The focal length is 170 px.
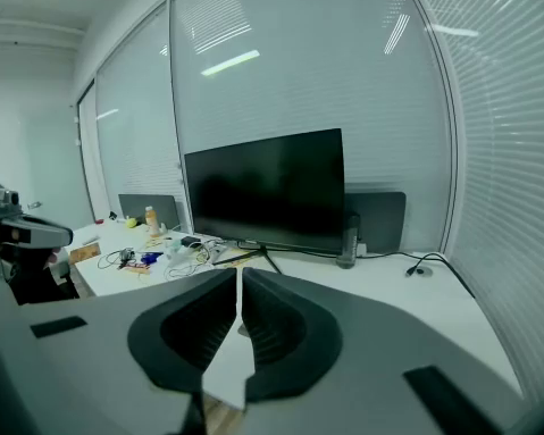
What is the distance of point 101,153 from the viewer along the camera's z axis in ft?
3.678

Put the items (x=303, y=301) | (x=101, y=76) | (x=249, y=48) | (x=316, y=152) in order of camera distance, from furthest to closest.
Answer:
(x=101, y=76) → (x=249, y=48) → (x=316, y=152) → (x=303, y=301)

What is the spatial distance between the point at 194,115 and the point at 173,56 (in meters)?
0.445

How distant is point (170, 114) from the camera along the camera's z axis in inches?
28.95

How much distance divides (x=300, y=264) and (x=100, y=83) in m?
2.331

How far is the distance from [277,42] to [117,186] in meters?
1.641

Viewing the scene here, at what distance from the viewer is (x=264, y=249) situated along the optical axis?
28.65 inches

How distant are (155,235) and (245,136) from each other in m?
0.806

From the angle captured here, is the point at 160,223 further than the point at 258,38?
Yes

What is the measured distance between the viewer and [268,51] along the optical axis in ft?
1.683

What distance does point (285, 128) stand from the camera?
2.040 ft

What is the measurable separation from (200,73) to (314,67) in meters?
0.555

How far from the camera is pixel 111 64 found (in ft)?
2.430

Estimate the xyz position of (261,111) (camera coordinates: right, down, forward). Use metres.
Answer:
(-0.031, -0.430, 0.620)

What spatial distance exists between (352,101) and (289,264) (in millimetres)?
649

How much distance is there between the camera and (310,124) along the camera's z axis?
59.1 cm

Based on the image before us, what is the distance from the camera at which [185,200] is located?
893 mm

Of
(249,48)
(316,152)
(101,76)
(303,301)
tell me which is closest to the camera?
(303,301)

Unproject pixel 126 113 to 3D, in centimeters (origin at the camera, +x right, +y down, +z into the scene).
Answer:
(-107.4, -76.0, 84.5)

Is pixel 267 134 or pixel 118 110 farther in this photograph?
pixel 118 110

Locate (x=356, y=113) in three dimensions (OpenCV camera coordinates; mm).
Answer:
(317, -360, 531)

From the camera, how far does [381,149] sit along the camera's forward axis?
0.553m
